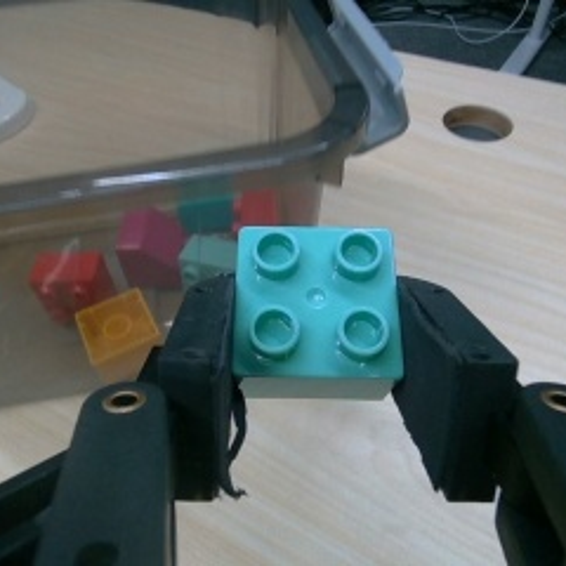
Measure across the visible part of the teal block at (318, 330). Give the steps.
Physical size ≈ 3.5 cm
Edge pixels: (318, 227), (318, 397)
Size in pixels = 397 - 227 = 170 px
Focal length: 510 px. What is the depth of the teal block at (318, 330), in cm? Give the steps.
Depth = focal length · physical size / size in pixels = 510 · 3.5 / 170 = 10.5 cm
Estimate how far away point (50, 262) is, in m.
0.162
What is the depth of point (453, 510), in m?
0.200
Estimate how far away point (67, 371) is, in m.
0.221
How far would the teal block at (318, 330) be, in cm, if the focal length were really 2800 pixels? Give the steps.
Depth = focal length · physical size / size in pixels = 2800 · 3.5 / 170 = 57.6 cm
